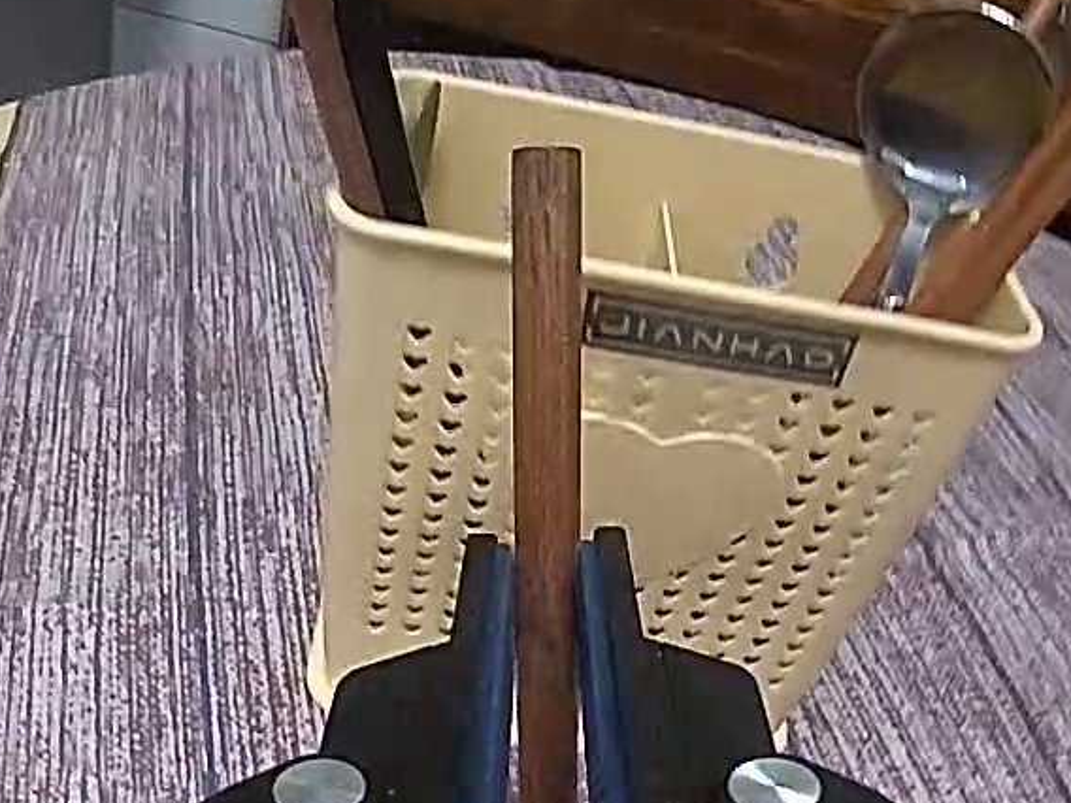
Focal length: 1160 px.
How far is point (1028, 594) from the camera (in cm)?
37.0
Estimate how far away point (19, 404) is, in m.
0.355
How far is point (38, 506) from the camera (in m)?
0.322
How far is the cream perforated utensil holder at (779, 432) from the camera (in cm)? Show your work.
Real size ≈ 13.1 cm
Opposite edges: (331, 383), (981, 413)
Size in the image = sqrt((981 - 331)^2 + (413 - 383)^2) = 651 px
Distance = focal length * real size / size in the image = 1160 * 13.1 / 651 = 23.3 cm
